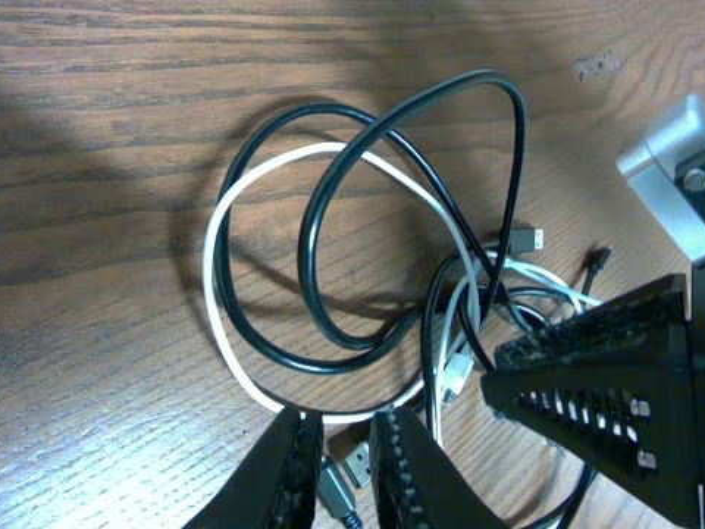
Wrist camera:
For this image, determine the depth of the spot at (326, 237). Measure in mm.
~195 mm.
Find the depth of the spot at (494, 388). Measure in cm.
~19.1 cm.
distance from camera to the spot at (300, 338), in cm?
~18.2 cm.
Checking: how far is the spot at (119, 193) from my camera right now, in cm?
~14.8 cm.
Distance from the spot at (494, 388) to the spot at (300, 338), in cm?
~8.0 cm.
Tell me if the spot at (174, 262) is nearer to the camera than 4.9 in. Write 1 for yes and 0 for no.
0
